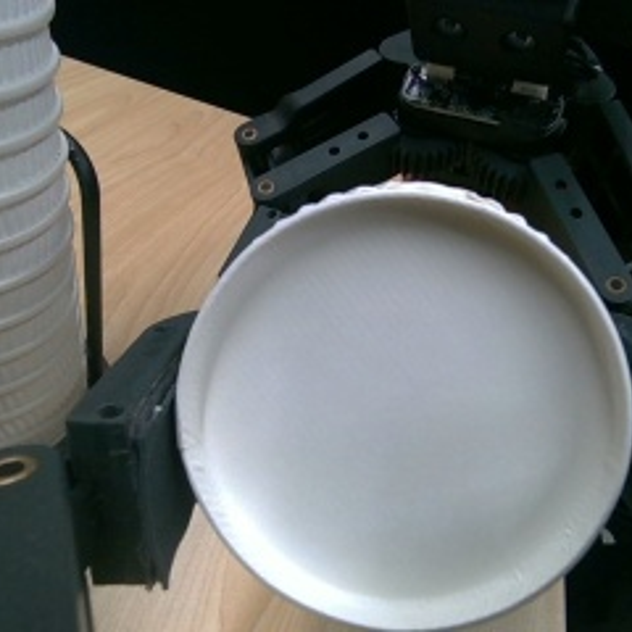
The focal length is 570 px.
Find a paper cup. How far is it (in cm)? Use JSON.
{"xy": [404, 385], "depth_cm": 7.9}
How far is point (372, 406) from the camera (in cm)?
7.9
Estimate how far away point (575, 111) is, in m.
0.17
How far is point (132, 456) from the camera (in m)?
0.07
